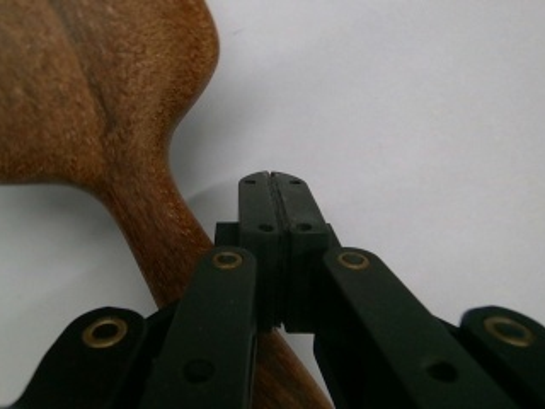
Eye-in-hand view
Point (440, 77) appears at a camera distance of 0.15 meters.
The distance from the camera to point (50, 384) is 0.05 meters.
The 3D distance between point (399, 205) and point (96, 169) comes to 0.10 meters.
As the crow flies, point (378, 29) to point (440, 77) is 0.03 meters.
From the lens, point (390, 164) is about 0.13 meters away.
Depth-wise, of point (508, 21) and point (96, 169), the nearer is point (96, 169).
In this image, the depth of point (399, 205) is roughly 0.13 meters.
The camera sees point (378, 29) at a depth of 0.15 meters.
